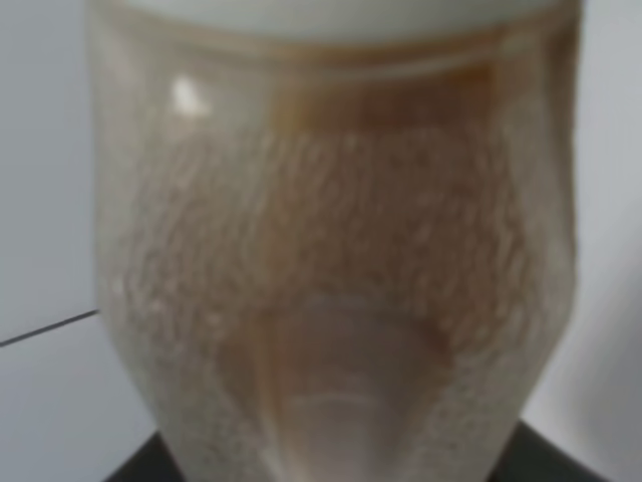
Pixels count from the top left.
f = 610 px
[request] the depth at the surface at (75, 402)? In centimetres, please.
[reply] 47.8 centimetres.
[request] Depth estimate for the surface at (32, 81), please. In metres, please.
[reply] 0.392 metres.
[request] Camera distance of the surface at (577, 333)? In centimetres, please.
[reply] 24.0 centimetres.
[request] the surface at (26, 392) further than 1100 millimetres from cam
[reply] No.
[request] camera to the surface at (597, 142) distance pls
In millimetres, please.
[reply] 199 millimetres.
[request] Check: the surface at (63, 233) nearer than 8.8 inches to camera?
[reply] No.
